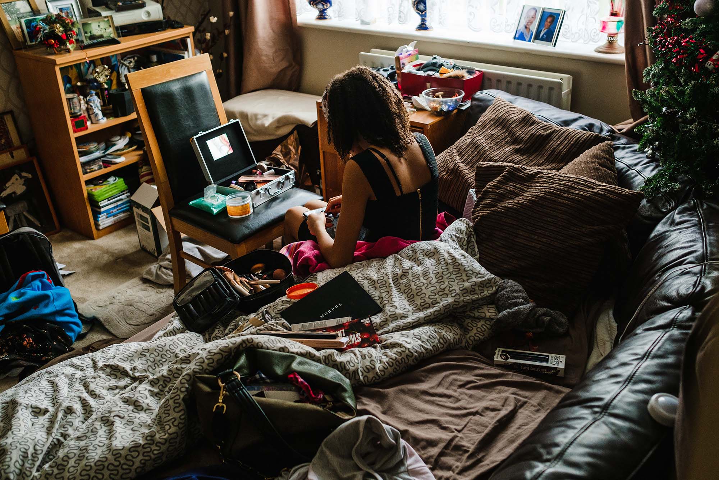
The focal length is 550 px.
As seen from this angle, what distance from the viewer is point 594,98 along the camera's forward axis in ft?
8.44

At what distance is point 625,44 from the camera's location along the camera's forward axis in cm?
223

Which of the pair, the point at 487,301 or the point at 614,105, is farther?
the point at 614,105

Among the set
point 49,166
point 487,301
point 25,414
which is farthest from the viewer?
point 49,166

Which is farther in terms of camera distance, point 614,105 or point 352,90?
point 614,105

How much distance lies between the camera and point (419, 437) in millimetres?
1158

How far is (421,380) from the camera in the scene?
1327 millimetres

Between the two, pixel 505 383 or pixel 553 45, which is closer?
pixel 505 383

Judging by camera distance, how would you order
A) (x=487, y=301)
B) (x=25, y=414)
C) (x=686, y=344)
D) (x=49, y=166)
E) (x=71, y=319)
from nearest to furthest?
(x=686, y=344) < (x=25, y=414) < (x=487, y=301) < (x=71, y=319) < (x=49, y=166)

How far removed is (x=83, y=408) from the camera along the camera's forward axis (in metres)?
1.25

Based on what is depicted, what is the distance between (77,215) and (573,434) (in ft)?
9.92

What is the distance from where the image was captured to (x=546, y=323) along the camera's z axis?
1.45m

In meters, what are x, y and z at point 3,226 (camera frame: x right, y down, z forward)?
(-1.56, -0.06, 2.42)

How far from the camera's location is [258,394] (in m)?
1.22

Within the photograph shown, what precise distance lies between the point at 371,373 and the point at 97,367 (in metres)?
0.68

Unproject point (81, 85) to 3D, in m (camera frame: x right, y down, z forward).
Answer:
(-1.52, -0.84, 3.03)

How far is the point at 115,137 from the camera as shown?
10.5ft

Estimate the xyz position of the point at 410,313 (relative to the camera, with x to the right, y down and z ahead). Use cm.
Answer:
(14, 20, 149)

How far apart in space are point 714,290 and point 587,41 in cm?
186

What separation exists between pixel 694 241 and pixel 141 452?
134 centimetres

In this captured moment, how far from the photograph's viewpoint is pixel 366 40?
3.28 m

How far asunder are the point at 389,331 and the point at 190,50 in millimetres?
2551

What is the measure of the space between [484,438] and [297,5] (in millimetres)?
3232
